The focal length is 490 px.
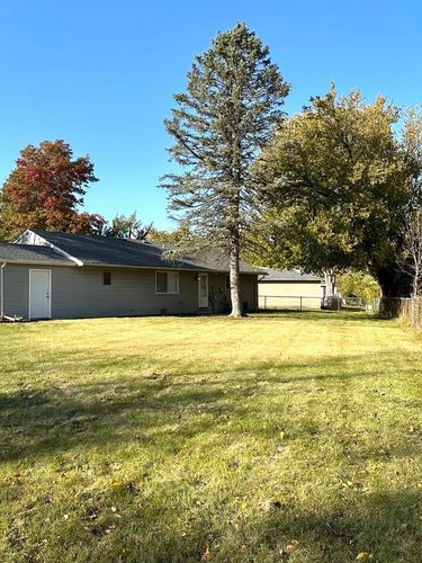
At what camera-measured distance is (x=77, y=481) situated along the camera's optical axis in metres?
3.53

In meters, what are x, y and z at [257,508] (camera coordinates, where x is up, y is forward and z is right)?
(-1.43, 3.15, 0.29)

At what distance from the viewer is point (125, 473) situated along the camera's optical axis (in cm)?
367

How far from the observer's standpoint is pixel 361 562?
2.57m

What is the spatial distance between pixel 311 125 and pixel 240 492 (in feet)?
68.8

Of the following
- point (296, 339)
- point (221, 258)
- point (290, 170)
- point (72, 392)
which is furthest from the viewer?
point (221, 258)

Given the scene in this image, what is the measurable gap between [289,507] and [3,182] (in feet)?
140

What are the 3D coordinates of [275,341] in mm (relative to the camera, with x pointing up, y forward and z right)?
(-1404, 11634, 1492)

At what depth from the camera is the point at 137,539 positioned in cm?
280

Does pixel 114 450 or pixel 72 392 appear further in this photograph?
pixel 72 392

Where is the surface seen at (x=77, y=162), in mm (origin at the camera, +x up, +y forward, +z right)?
(9828, 40383, -11084)

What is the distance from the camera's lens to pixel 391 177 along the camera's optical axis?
21050mm

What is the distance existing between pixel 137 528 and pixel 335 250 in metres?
20.4

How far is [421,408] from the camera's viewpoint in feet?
17.9

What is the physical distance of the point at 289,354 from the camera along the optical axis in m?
9.37

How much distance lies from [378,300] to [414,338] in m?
13.8

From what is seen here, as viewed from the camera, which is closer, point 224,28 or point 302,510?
point 302,510

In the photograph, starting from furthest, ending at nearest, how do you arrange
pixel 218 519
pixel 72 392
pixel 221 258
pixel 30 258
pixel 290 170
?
pixel 221 258
pixel 290 170
pixel 30 258
pixel 72 392
pixel 218 519

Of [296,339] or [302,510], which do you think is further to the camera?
[296,339]

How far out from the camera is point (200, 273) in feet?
85.7

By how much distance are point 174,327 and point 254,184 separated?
28.6 ft

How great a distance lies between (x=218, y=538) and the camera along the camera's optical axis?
282cm

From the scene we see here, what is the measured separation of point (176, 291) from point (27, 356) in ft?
52.8
